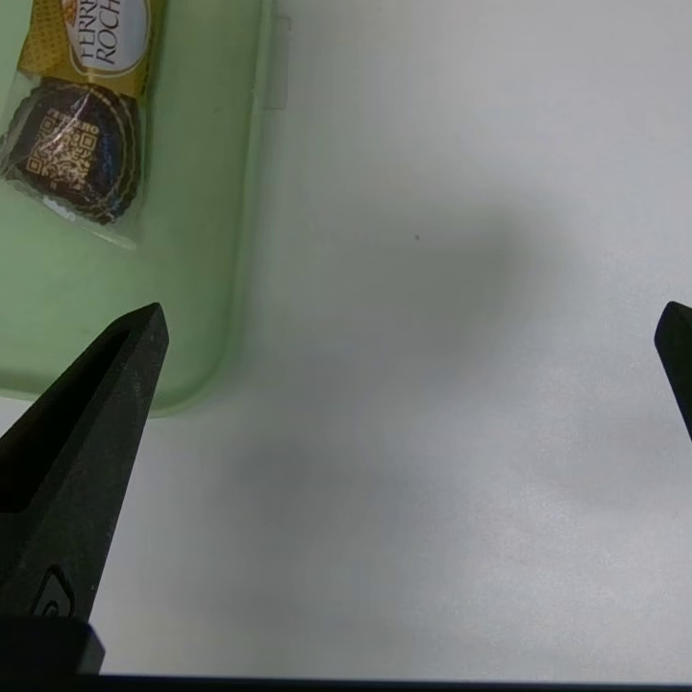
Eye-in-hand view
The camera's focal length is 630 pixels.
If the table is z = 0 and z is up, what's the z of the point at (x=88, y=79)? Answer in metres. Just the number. 0.037
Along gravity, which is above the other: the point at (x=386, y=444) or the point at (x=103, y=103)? point at (x=103, y=103)
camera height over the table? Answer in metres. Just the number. 0.218
